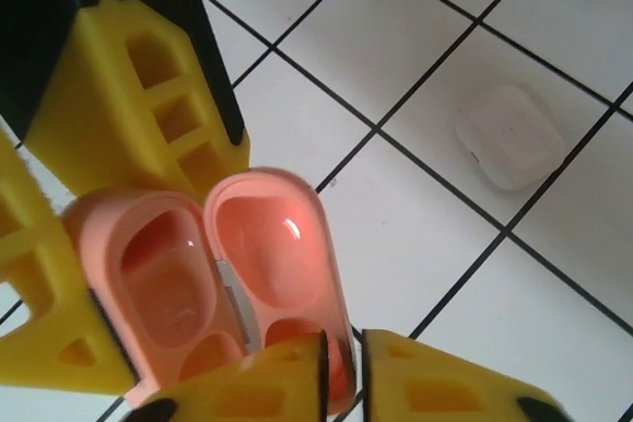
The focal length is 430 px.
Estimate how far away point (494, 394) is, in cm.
6.3
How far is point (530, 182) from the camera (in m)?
0.244
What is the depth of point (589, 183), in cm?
24.4
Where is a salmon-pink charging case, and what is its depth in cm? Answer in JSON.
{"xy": [150, 246], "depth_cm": 7.9}
